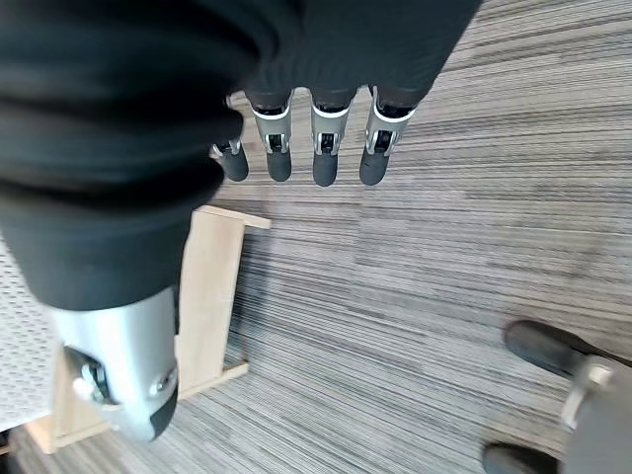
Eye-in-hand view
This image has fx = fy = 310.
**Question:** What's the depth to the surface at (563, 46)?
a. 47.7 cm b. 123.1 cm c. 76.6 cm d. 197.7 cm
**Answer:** a

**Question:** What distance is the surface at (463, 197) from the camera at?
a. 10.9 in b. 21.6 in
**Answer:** b

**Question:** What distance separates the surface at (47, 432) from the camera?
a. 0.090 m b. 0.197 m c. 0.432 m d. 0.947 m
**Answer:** c

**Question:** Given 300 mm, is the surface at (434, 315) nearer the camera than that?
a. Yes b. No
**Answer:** b

